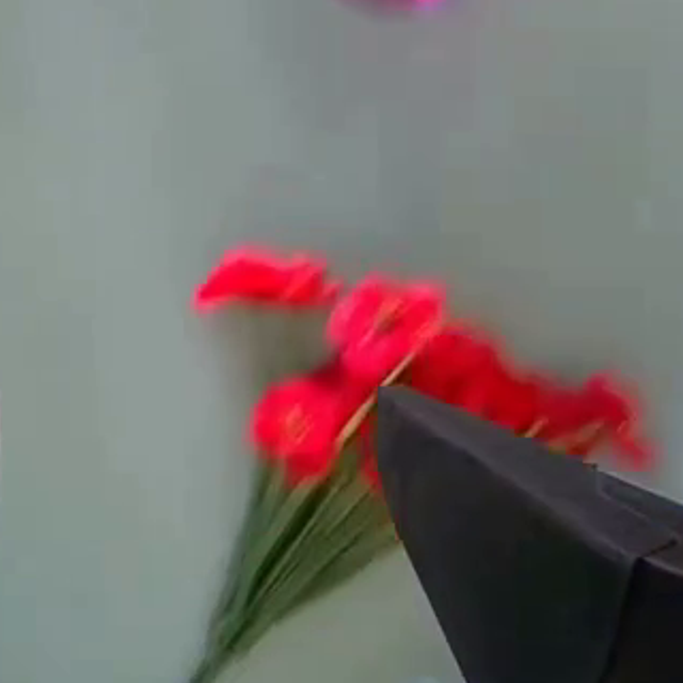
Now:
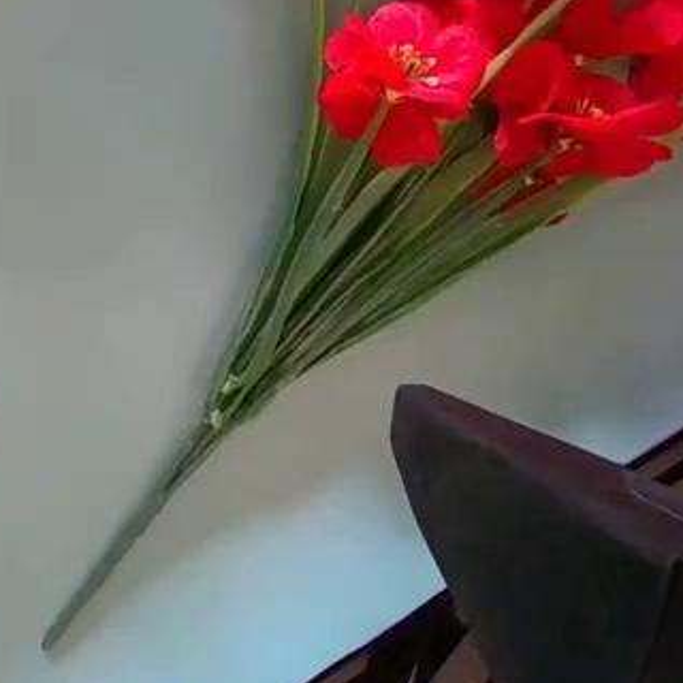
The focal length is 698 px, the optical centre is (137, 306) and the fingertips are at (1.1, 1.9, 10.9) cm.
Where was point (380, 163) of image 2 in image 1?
[297, 481]
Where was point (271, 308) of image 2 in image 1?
[244, 575]
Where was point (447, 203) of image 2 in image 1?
[349, 508]
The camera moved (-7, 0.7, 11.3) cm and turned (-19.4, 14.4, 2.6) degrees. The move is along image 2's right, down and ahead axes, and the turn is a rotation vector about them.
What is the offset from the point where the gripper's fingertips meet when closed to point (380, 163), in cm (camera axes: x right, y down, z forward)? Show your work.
Match in image 1: (297, 481)
Lens distortion: small
With the camera's turn undone = (297, 481) rotated by (19.4, -14.4, -2.6) degrees = (118, 235)
Disparity in x = 118 - 380 = -262 px
Pixels from centre = 118 - 137 = -19 px
Depth = (focal length * move right - pixels from centre * move ahead) / disparity = (698 * (-7) - (-19) * 11.3) / (-262) = (-4886 - (-214.7)) / (-262) = -4671.3 / (-262) = 17.8 cm
Right of the camera = (x - centre x) * depth / focal length = (380 - 137) * 17.8 / 698 = 6.2 cm
Down from the camera = (y - centre y) * depth / focal length = (163 - 306) * 17.8 / 698 = -3.6 cm
From the fingertips = (right, down, depth) - fingertips = (6.2, -3.6, 17.8) - (1.1, 1.9, 10.9) = (5.1, -5.5, 6.9) cm
If I closed now, would that point be between the fingertips? no
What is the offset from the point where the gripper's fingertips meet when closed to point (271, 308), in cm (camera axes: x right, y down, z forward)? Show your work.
Match in image 1: (244, 575)
Lens distortion: small
With the camera's turn undone = (244, 575) rotated by (19.4, -14.4, -2.6) degrees = (71, 324)
Disparity in x = 71 - 271 = -200 px
Pixels from centre = 71 - 137 = -66 px
Depth = (focal length * move right - pixels from centre * move ahead) / disparity = (698 * (-7) - (-66) * 11.3) / (-200) = (-4886 - (-745.8)) / (-200) = -4140.2 / (-200) = 20.7 cm
Right of the camera = (x - centre x) * depth / focal length = (271 - 137) * 20.7 / 698 = 4.0 cm
Down from the camera = (y - centre y) * depth / focal length = (308 - 306) * 20.7 / 698 = 0.1 cm
From the fingertips = (right, down, depth) - fingertips = (4.0, 0.1, 20.7) - (1.1, 1.9, 10.9) = (2.9, -1.8, 9.8) cm
If I closed now, would that point be between the fingertips? no
